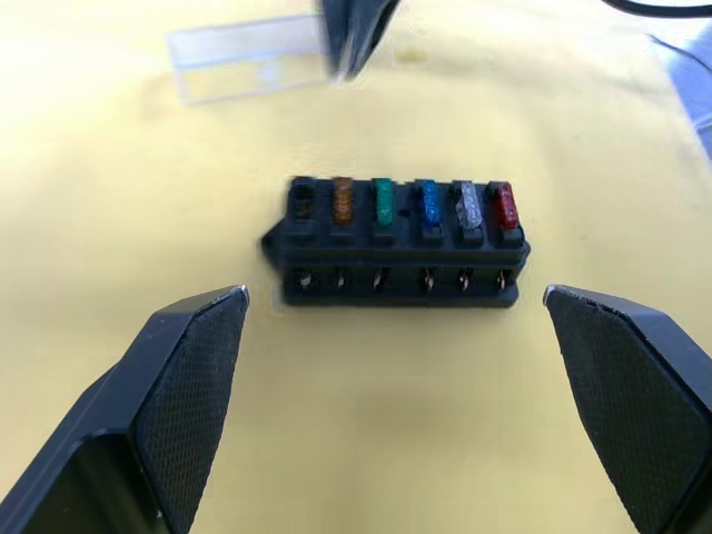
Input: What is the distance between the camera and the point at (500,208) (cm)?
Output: Roughly 16.6 cm from the viewpoint.
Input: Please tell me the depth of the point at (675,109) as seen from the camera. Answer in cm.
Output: Roughly 26.6 cm.
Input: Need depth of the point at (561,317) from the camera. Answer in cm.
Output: About 9.5 cm.
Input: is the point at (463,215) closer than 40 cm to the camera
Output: Yes
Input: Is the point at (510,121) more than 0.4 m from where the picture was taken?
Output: No
